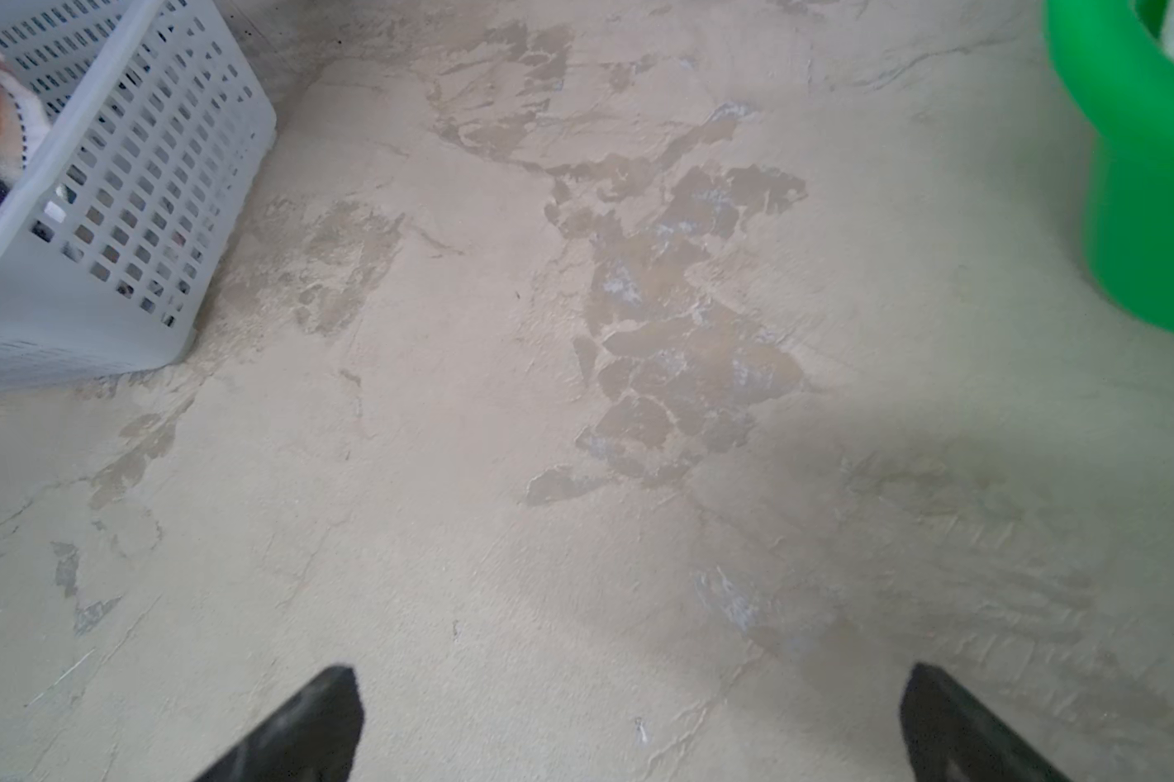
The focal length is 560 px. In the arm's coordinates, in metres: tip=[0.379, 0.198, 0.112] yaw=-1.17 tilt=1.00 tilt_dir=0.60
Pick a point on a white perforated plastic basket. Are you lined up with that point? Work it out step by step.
White perforated plastic basket: pixel (71, 296)
Spot straight below the gripper: (719, 708)
Error right in the image ~ -0.282 m
Error up in the image ~ 0.163 m
Image right, in the arm's axes = (cos(yaw), sin(yaw)) = (cos(-1.17), sin(-1.17)) = (0.390, -0.921)
Image up, in the arm's axes = (-sin(yaw), cos(yaw)) = (0.921, 0.390)
Move = error right * image right + error up * image up = -0.282 * (0.390, -0.921) + 0.163 * (0.921, 0.390) = (0.040, 0.323) m
Target = tip + move = (0.379, 0.198) + (0.040, 0.323) = (0.419, 0.521) m
Distance to move = sqrt(0.040**2 + 0.323**2) = 0.325 m
Lined up (within 0.02 m)? 0.325 >= 0.02, so no
